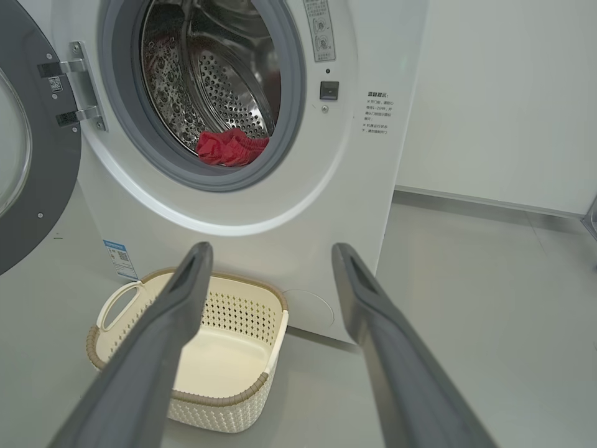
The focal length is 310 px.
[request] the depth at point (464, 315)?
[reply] 26.8 inches
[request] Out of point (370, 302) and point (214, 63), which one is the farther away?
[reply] point (214, 63)
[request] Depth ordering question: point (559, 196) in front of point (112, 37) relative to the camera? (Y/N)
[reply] N
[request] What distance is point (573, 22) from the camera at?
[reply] 26.9 inches
